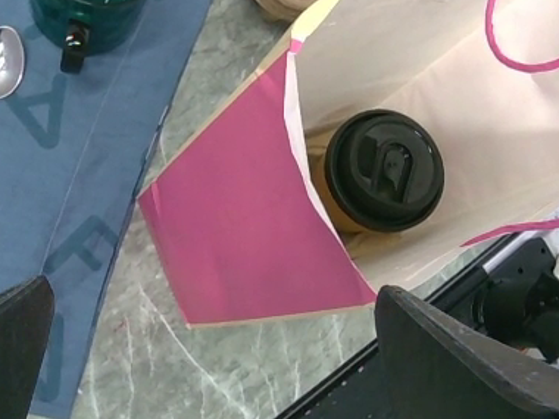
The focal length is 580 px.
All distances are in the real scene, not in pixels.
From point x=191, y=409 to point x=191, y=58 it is 11.5 inches.
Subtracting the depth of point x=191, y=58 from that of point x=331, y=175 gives -3.5 inches.
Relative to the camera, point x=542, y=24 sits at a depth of 13.7 inches.
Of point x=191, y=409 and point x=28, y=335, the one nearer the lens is point x=28, y=335.
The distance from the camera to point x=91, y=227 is 16.8 inches.
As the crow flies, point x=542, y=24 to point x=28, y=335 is 13.1 inches.
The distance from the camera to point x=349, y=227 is 16.5 inches.
